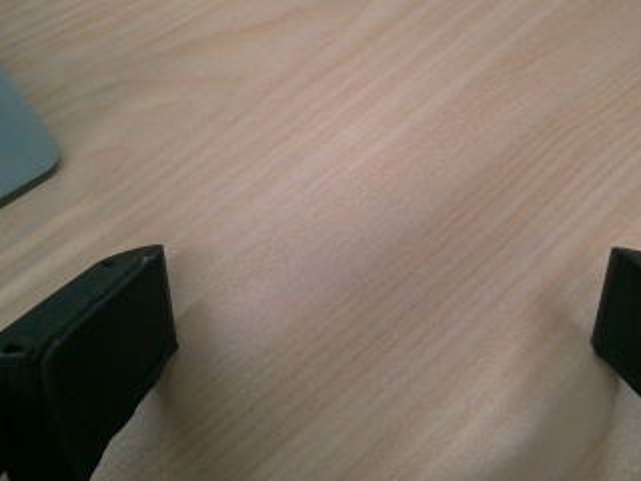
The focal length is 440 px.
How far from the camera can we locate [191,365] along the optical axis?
103 mm

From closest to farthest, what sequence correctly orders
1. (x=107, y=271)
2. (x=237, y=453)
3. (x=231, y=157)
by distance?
(x=107, y=271) < (x=237, y=453) < (x=231, y=157)

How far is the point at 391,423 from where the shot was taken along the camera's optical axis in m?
0.10

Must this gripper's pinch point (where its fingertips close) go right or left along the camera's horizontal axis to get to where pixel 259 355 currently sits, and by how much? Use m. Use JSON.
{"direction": "left", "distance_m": 0.031}

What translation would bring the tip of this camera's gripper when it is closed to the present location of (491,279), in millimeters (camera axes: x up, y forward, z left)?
(-3, 3, -31)

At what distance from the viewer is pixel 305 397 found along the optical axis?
10.6 cm

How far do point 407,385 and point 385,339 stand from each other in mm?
12

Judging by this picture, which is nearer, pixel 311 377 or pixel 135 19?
pixel 311 377

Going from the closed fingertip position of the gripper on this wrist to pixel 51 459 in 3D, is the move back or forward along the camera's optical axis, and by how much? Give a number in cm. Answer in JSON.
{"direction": "back", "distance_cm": 5.2}

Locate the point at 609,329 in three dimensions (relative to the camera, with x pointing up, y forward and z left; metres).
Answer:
(-0.018, 0.085, -0.059)

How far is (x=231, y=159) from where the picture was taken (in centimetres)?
13.3

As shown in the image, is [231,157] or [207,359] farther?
[231,157]

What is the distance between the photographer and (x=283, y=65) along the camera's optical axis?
0.15 m

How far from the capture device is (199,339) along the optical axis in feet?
0.36

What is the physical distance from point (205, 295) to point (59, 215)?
0.164ft

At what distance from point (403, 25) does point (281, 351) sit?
0.395ft

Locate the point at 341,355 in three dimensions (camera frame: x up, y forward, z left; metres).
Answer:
(-0.029, 0.109, -0.005)

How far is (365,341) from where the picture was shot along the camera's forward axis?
11.0cm

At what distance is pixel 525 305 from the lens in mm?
112

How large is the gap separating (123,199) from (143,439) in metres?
0.07

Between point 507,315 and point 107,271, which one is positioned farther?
point 507,315

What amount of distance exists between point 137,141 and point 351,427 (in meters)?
0.10

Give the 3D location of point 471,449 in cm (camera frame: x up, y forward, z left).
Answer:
(-4.9, 10.0, -3.6)

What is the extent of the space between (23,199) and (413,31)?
5.35 inches

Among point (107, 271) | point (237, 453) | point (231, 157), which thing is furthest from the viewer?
point (231, 157)

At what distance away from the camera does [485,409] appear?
0.10m

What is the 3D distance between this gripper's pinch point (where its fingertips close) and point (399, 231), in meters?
0.01
